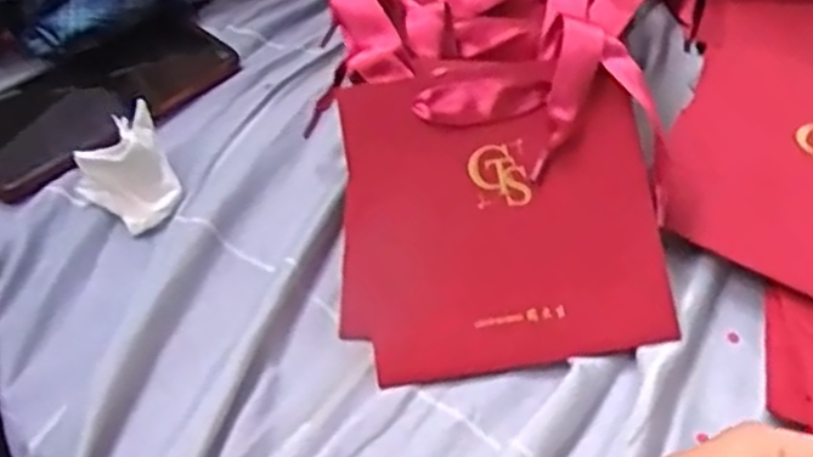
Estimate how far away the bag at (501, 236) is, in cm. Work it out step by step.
Edges: (343, 230), (659, 230)
Actual size ≈ 15.1 cm
Apparent size = 659 − 343 = 316 px
Focal length ≈ 880 px
Depth = focal length × actual size / apparent size = 880 × 15.1 / 316 = 42.1 cm
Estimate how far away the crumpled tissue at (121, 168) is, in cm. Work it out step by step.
Edges: (76, 152), (151, 230)
Actual size ≈ 5.6 cm
Apparent size = √((151 − 76)² + (230 − 152)²) = 108 px
Depth = focal length × actual size / apparent size = 880 × 5.6 / 108 = 45.6 cm
